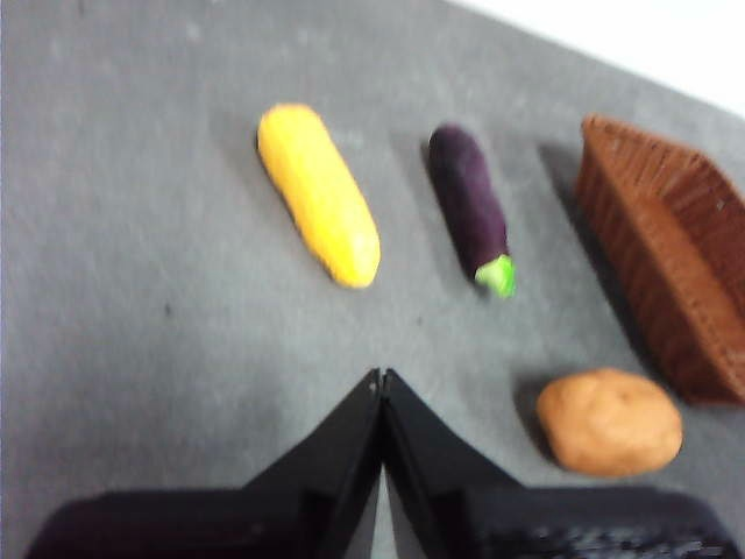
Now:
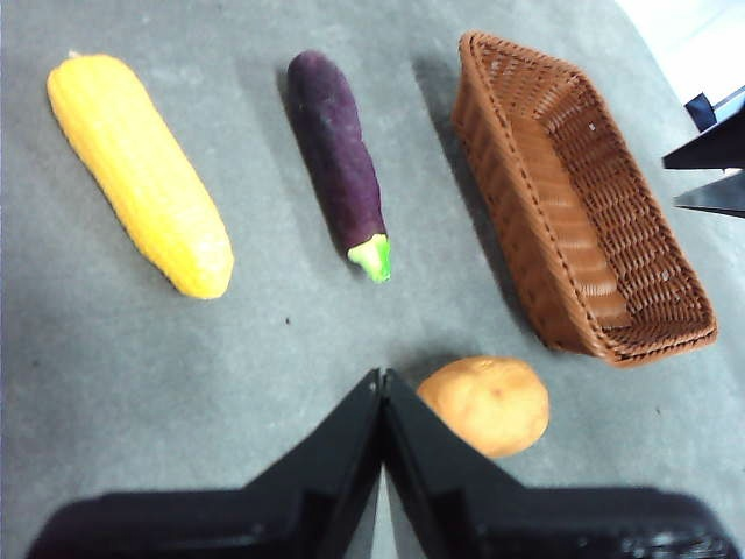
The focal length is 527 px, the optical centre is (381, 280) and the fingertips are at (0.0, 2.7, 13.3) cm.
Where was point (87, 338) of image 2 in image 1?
[264, 300]
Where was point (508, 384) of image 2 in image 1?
[636, 391]
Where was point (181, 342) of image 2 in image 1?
[333, 317]
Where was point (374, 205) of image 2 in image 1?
[500, 235]
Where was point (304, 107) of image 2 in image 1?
[442, 162]
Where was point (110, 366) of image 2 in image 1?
[278, 323]
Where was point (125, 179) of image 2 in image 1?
[306, 188]
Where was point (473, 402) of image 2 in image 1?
[598, 400]
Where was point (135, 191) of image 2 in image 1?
[313, 197]
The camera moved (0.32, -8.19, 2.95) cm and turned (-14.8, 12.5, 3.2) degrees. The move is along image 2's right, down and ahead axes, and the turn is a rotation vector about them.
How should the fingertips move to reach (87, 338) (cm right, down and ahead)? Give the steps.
Same point in image 1: (264, 300)
Lens distortion: small
With the camera's turn undone = (264, 300) rotated by (14.8, -12.5, -3.2) degrees = (127, 168)
Disparity in y = 168 - 338 = -170 px
Pixels from centre = 168 - 280 = -112 px
Depth = (focal length * move down - pixels from centre * move ahead) / disparity = (527 * (-8.19) - (-112) * 2.95) / (-170) = (-4316.13 - (-330.4)) / (-170) = -3985.73 / (-170) = 23.4 cm
Right of the camera = (x - centre x) * depth / focal length = (87 - 381) * 23.4 / 527 = -13.1 cm
Down from the camera = (y - centre y) * depth / focal length = (338 - 280) * 23.4 / 527 = 2.6 cm
Offset = (right, down, depth) - fingertips = (-13.1, 2.6, 23.4) - (0.0, 2.7, 13.3) = (-13.1, -0.1, 10.1) cm
Is that point where the fingertips would close? no
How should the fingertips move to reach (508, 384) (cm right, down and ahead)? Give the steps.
Same point in image 1: (636, 391)
Lens distortion: small
With the camera's turn undone = (636, 391) rotated by (14.8, -12.5, -3.2) degrees = (504, 240)
Disparity in y = 240 - 384 = -144 px
Pixels from centre = 240 - 280 = -40 px
Depth = (focal length * move down - pixels from centre * move ahead) / disparity = (527 * (-8.19) - (-40) * 2.95) / (-144) = (-4316.13 - (-118)) / (-144) = -4198.13 / (-144) = 29.2 cm
Right of the camera = (x - centre x) * depth / focal length = (508 - 381) * 29.2 / 527 = 7.0 cm
Down from the camera = (y - centre y) * depth / focal length = (384 - 280) * 29.2 / 527 = 5.8 cm
Offset = (right, down, depth) - fingertips = (7.0, 5.8, 29.2) - (0.0, 2.7, 13.3) = (7.0, 3.1, 15.9) cm
Is that point where the fingertips would close? no
